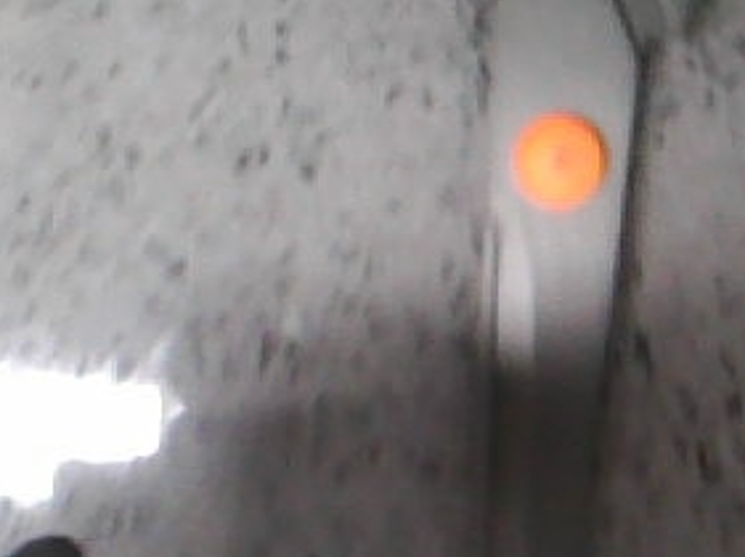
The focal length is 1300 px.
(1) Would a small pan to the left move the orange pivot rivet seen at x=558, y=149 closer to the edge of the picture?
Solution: Yes
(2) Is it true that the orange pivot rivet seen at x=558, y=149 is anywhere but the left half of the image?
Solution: Yes
